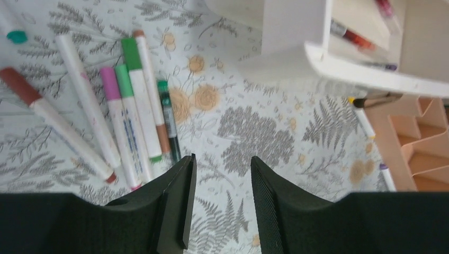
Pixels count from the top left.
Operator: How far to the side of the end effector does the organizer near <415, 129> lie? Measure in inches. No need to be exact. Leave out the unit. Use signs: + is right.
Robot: 13
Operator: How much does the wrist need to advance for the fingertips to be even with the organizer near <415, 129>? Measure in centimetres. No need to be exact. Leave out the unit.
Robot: 17
